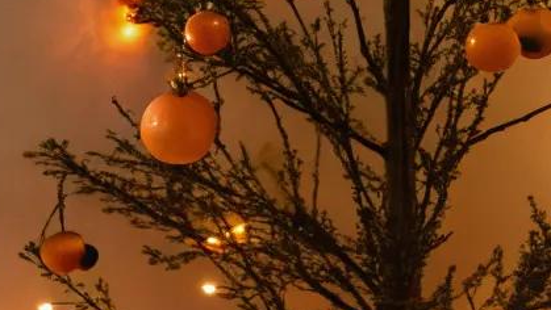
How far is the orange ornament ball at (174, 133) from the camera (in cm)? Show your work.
Endpoints: (139, 127), (218, 127)
True span ≈ 9.9 cm
Apparent span = 218 - 139 = 79 px
Focal length ≈ 1930 px
Distance = focal length * true span / apparent span = 1930 * 9.9 / 79 = 241.9 cm
